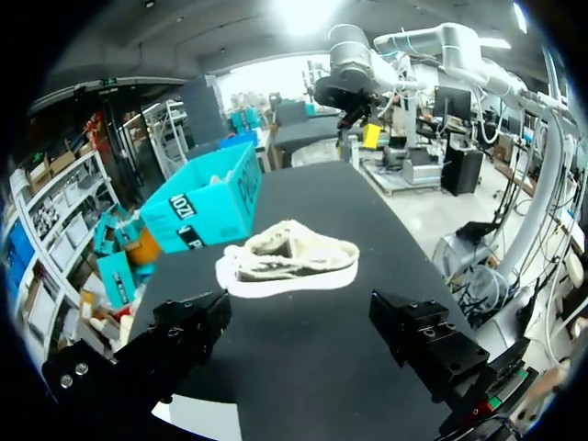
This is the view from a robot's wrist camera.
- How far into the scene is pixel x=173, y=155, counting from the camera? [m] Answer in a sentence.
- The estimated depth of pixel x=173, y=155 from the camera is 3.062 m.
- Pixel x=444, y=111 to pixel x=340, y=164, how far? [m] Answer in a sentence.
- Between pixel x=444, y=111 and pixel x=340, y=164, the distance is 1.924 m.
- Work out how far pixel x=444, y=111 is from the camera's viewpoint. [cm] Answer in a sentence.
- The depth of pixel x=444, y=111 is 144.7 cm.
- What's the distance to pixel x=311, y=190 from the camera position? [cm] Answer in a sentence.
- Pixel x=311, y=190 has a depth from the camera of 61.7 cm.
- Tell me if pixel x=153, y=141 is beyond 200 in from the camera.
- Nope
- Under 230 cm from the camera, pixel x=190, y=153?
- Yep
